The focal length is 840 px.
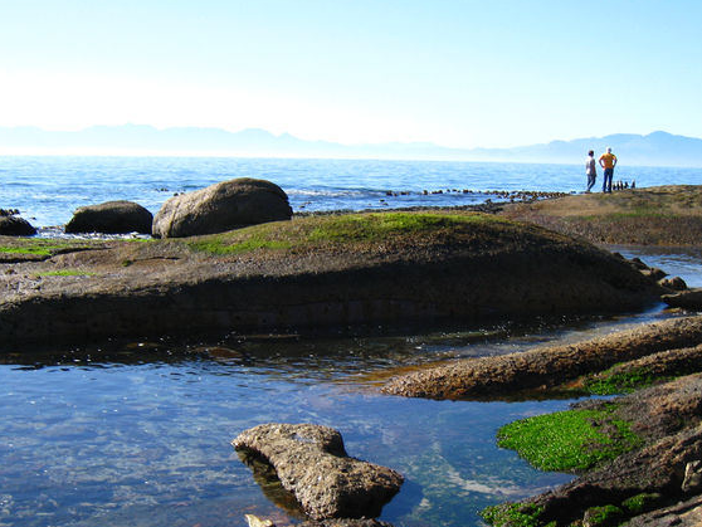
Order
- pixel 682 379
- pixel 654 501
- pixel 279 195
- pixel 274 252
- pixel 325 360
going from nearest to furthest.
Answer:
1. pixel 654 501
2. pixel 682 379
3. pixel 325 360
4. pixel 274 252
5. pixel 279 195

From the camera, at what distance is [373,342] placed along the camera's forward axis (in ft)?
40.1

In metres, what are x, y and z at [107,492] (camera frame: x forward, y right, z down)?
(7.02, -2.03, 1.91)

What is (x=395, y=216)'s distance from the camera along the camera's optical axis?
15.4m

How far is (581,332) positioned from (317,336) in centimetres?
400

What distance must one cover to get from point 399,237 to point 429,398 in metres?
5.32

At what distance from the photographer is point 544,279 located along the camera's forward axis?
14.2m

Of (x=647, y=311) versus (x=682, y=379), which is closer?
(x=682, y=379)

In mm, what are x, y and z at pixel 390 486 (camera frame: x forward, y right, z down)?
(6887, 329, 1848)

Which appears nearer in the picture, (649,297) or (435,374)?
(435,374)

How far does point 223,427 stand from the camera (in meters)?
8.68

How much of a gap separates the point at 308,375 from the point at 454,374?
1.90 meters

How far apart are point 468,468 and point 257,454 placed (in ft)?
6.40

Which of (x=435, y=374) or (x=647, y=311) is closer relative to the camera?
(x=435, y=374)

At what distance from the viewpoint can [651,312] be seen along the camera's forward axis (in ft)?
46.6

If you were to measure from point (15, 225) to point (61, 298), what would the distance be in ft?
46.0

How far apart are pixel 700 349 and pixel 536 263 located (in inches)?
176

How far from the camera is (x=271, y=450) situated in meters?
7.52

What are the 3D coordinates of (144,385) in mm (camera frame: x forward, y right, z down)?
(10171, -2480, 1471)

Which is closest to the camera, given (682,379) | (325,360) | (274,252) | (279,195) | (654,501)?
(654,501)

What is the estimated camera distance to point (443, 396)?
9.58 metres

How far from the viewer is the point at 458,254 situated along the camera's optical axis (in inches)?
558

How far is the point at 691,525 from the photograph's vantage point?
5814 mm
